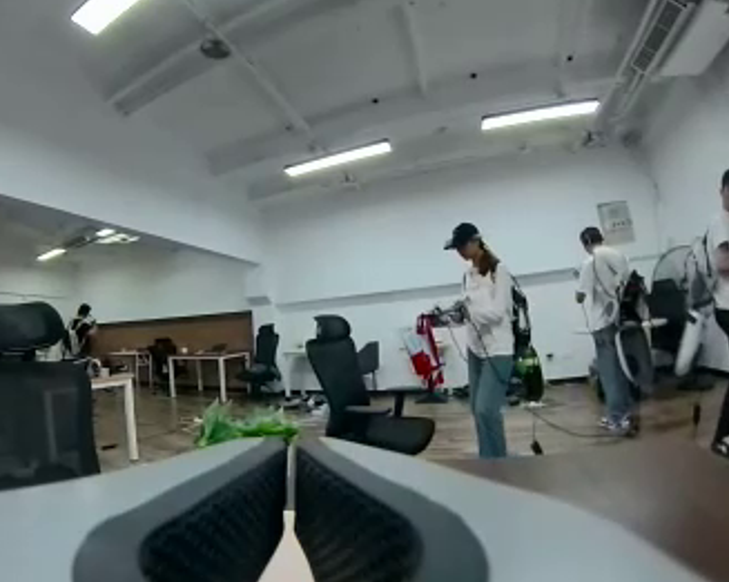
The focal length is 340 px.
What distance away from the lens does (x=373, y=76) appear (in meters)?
3.045

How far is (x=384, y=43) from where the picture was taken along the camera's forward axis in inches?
103.88

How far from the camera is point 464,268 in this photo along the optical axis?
4.451 m

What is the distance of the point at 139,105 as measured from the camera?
2518mm

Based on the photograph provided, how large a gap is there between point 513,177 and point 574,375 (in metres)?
2.645

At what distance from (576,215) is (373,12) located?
135.50 inches

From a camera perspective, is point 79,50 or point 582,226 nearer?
point 79,50

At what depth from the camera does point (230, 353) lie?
16.621 feet

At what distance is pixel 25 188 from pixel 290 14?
2.508 metres

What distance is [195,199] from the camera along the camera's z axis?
144.37 inches

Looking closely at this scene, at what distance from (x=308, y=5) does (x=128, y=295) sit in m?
5.393

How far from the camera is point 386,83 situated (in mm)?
3180

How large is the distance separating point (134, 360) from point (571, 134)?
763.5cm

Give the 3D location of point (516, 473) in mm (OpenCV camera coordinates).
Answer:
(299, 344, 600)

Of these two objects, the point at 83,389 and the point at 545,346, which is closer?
the point at 83,389

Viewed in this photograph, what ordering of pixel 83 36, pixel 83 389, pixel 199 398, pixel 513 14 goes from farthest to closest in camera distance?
pixel 199 398, pixel 513 14, pixel 83 36, pixel 83 389

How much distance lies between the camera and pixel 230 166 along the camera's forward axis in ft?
12.884

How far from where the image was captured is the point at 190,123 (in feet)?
10.546

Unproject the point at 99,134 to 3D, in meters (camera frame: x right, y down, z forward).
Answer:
(-2.423, -1.481, 2.325)

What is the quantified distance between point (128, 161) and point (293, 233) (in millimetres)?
2690

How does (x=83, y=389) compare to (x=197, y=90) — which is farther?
(x=197, y=90)

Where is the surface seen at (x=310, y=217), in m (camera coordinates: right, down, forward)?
(-0.786, -1.114, 4.953)

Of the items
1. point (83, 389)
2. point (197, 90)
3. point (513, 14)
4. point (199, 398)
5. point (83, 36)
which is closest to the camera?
point (83, 389)
